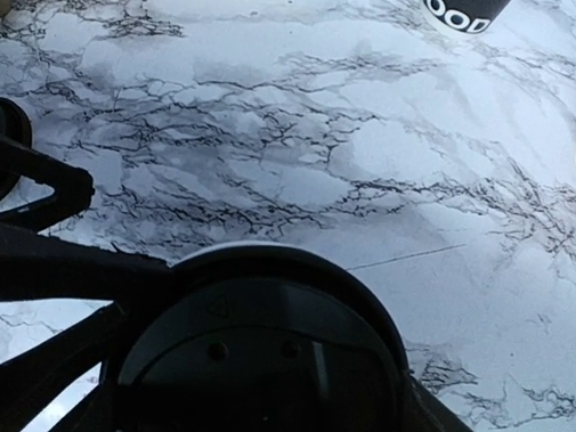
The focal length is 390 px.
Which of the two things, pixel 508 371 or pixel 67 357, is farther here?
pixel 508 371

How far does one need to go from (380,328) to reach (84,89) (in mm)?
248

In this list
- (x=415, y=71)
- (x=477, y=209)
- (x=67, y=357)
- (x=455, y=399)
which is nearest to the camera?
(x=67, y=357)

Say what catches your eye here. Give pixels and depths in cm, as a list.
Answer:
- lid [261, 384]: 8.8 cm

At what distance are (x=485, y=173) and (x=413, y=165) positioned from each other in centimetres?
5.7

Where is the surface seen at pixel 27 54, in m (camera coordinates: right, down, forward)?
(-0.205, -0.129, 0.247)

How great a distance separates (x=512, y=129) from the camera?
0.27m

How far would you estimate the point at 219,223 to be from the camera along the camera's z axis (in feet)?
0.73

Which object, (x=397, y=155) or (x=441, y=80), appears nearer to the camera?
(x=397, y=155)

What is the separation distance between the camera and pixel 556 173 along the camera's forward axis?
10.20 inches

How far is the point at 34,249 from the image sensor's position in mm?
62

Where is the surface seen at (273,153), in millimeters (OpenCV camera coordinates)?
(-9, -38, 240)

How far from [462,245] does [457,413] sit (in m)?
0.10

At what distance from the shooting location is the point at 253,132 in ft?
0.80

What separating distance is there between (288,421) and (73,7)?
33.7 centimetres

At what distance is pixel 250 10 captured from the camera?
27.2 cm

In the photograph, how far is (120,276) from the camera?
0.08 meters

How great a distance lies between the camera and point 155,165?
0.756 feet
